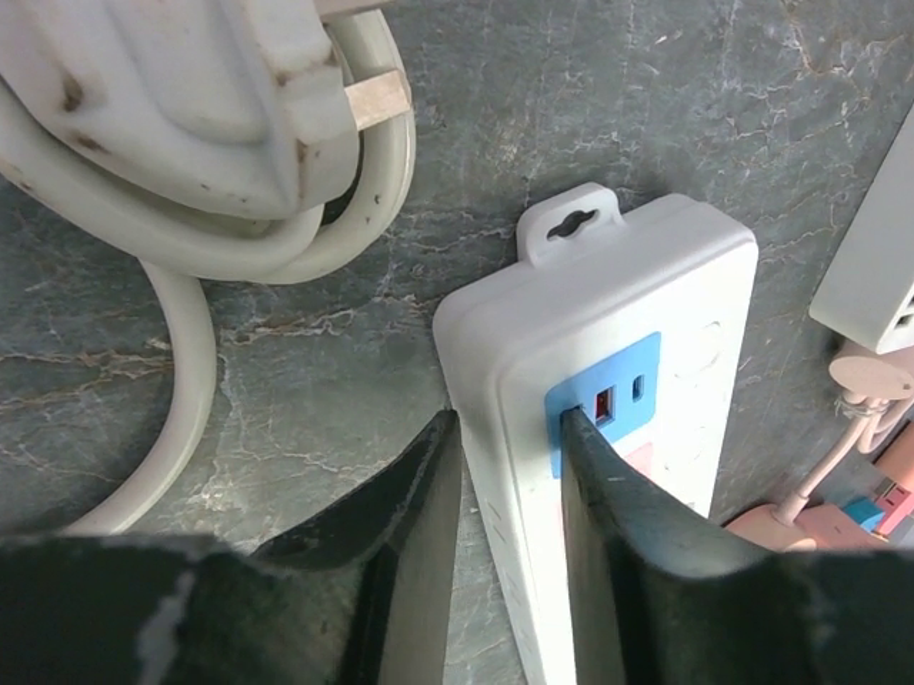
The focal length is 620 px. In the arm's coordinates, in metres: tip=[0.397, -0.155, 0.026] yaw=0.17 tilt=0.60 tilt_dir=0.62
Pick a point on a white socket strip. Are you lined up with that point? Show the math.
White socket strip: at (614, 306)
Spot straight below the gripper: (506, 421)
Error right in the image: about 0.022 m
Error up in the image: about 0.030 m
Image right, in the arm's axes = (cos(yaw), sin(yaw)) = (cos(0.17), sin(0.17)) = (0.986, 0.169)
Image up, in the arm's axes = (-sin(yaw), cos(yaw)) = (-0.169, 0.986)
Move = error right * image right + error up * image up = 0.022 * (0.986, 0.169) + 0.030 * (-0.169, 0.986) = (0.017, 0.033) m
Goal = tip + move = (0.397, -0.155) + (0.017, 0.033) = (0.414, -0.122) m
Distance to move = sqrt(0.017^2 + 0.033^2) = 0.037 m
Lined up (within 0.02 m)? 0.037 >= 0.02, so no
